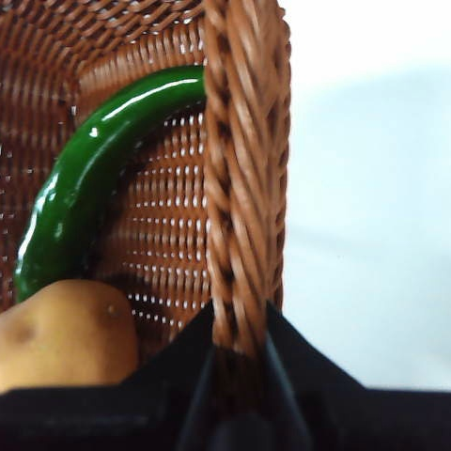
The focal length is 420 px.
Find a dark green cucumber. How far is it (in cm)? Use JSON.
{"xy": [91, 179], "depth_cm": 18.8}
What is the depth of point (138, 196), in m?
0.205
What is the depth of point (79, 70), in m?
0.231
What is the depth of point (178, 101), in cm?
17.3
